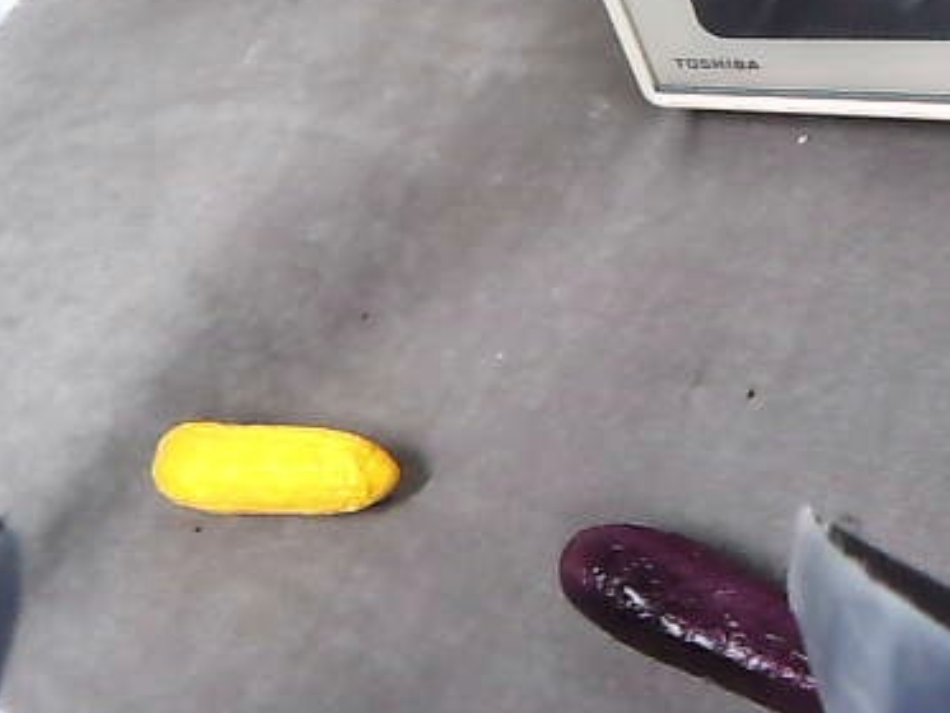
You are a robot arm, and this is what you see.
Compared with the fingertips, the corn sits off to the side by 2.6 in left.
Before approaching the eggplant, the arm must first move 3.8 in right and 6.8 in down.
In camera coordinates, the corn has a depth of 20.7 in.
Measured along the approach axis, the fingertips are short of the eggplant by 9.0 in.
